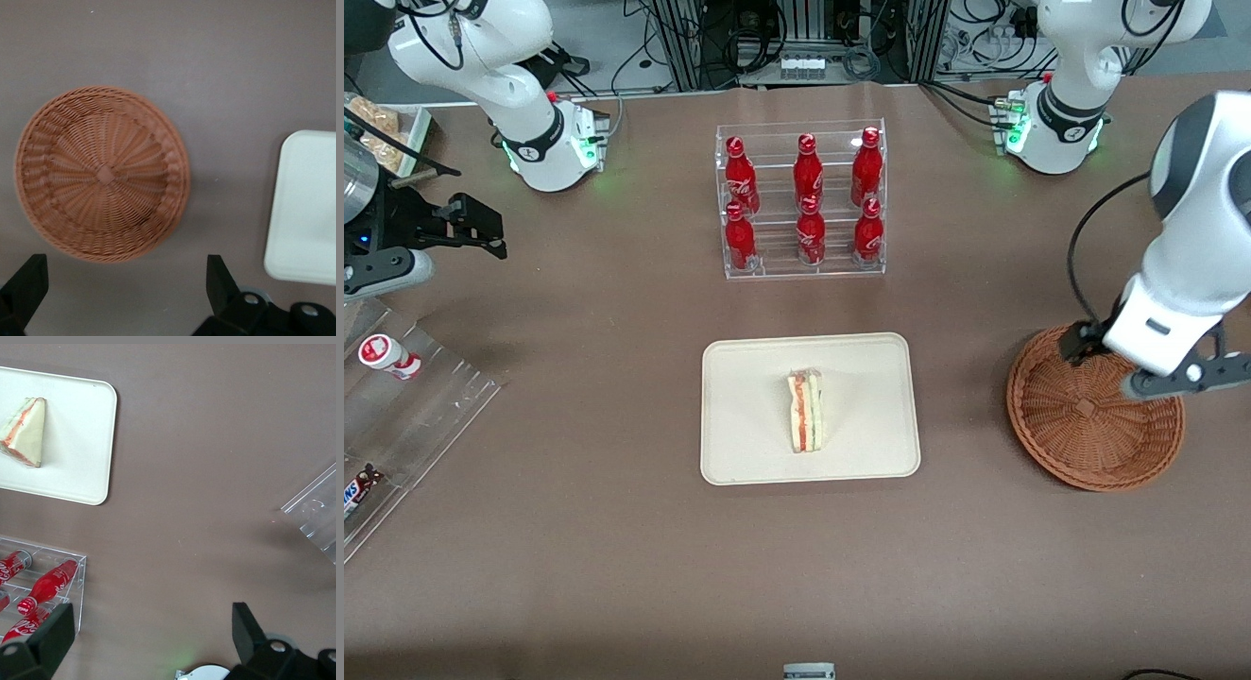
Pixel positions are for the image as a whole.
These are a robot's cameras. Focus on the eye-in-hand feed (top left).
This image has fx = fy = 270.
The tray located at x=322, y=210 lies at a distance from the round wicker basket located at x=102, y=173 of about 15.4 inches.
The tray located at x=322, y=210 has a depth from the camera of 19.2 inches.
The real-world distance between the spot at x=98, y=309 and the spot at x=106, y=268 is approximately 3.7 inches.
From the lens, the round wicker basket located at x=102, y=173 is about 18.7 inches away.
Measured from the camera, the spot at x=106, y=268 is 20.5 inches away.
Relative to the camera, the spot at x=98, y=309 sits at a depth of 21.0 inches.
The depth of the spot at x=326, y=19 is 17.6 inches.
